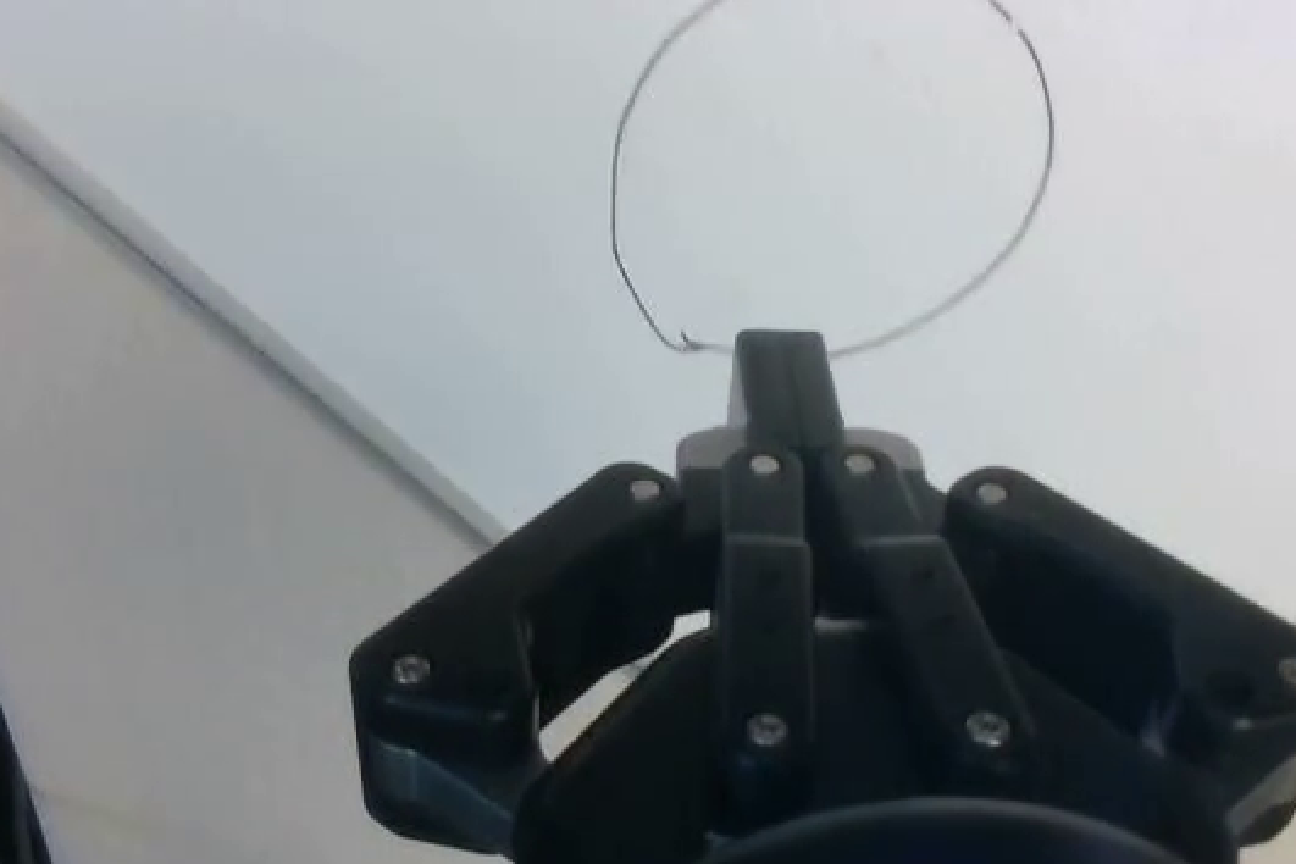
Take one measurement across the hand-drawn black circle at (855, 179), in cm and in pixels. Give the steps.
True size ≈ 14.4 cm
Edge pixels: (611, 179), (1048, 179)
Size in the image = 1048 − 611 = 437 px
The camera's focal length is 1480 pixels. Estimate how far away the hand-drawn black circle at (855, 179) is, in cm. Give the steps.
Distance = focal length × true size / size in the image = 1480 × 14.4 / 437 = 48.8 cm
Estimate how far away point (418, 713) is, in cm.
15.1
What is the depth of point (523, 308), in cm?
53.6
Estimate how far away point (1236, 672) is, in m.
0.15
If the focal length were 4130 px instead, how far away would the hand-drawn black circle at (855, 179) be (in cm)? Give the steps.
Distance = focal length × true size / size in the image = 4130 × 14.4 / 437 = 136.1 cm
